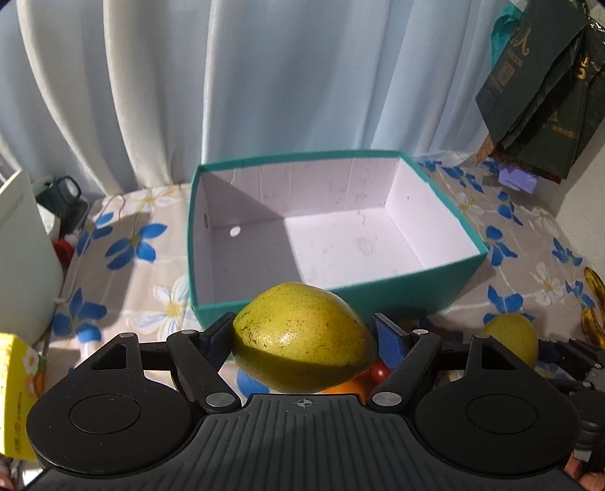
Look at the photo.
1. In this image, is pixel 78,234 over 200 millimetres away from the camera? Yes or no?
Yes
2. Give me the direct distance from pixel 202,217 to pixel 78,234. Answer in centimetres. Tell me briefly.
A straight line from pixel 202,217 to pixel 78,234 would be 27 centimetres long.
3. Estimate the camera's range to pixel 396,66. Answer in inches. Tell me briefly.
Measured from the camera, pixel 396,66 is 17 inches away.
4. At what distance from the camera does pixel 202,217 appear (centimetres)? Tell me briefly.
The depth of pixel 202,217 is 33 centimetres.
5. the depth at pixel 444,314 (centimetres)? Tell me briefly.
Pixel 444,314 sits 31 centimetres from the camera.
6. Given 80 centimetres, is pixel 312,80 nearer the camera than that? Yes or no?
Yes
